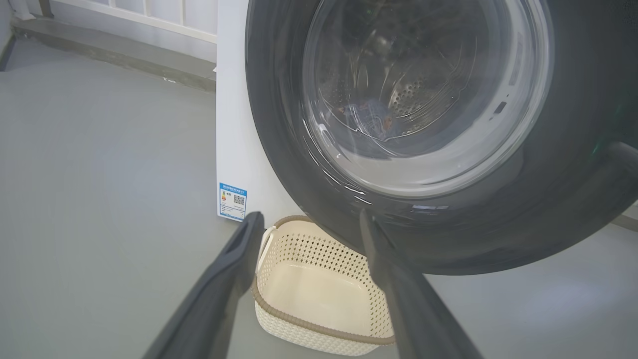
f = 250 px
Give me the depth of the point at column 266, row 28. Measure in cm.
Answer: 34.0
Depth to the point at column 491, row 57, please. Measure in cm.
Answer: 36.2
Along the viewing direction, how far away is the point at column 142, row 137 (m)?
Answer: 0.790
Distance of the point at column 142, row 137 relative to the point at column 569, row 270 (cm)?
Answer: 158.1
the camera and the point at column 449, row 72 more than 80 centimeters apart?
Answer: no
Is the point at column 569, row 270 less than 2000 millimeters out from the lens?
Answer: yes
